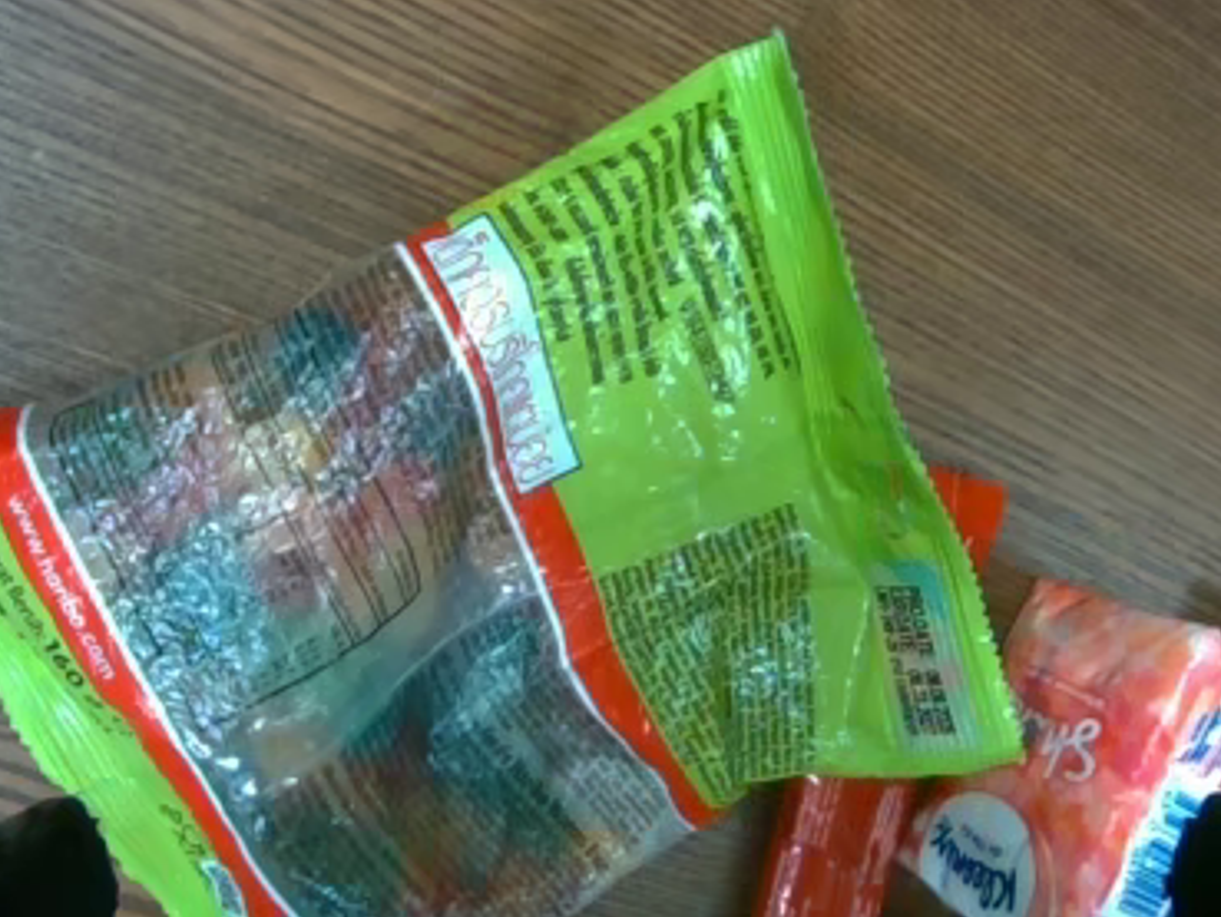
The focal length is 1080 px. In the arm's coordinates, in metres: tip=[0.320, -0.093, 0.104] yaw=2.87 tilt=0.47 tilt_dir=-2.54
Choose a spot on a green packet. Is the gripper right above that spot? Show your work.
Green packet: pixel (481, 571)
Going straight down, the gripper lands at: (470, 617)
Offset right in the picture ≈ 0.002 m
Offset up in the picture ≈ 0.008 m
Picture right, in the arm's axes = (cos(yaw), sin(yaw)) = (cos(2.87), sin(2.87)) = (-0.963, 0.268)
Picture up, in the arm's axes = (-sin(yaw), cos(yaw)) = (-0.268, -0.963)
Move = offset right × picture right + offset up × picture up = 0.002 × (-0.963, 0.268) + 0.008 × (-0.268, -0.963) = (-0.004, -0.007) m
New position = tip + move = (0.320, -0.093) + (-0.004, -0.007) = (0.316, -0.100) m
Length of the move = √((-0.004)² + (-0.007)²) = 0.008 m
Lined up (within 0.02 m)? 0.008 < 0.02, so yes
